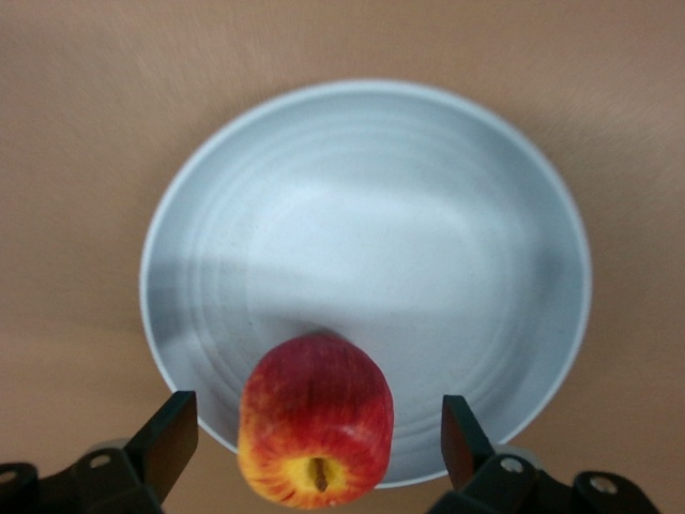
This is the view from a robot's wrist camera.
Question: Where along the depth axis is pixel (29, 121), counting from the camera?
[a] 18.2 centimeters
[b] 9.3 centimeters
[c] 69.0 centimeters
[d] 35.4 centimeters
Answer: a

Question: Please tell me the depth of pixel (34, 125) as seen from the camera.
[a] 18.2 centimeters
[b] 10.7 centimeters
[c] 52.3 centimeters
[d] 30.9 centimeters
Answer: a

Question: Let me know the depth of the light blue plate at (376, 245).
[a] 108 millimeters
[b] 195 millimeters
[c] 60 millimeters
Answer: b

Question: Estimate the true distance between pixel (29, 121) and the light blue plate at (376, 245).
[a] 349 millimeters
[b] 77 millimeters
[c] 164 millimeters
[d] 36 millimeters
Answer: c

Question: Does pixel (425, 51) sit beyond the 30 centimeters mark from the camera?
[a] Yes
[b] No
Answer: b

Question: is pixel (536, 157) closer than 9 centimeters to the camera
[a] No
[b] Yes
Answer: a

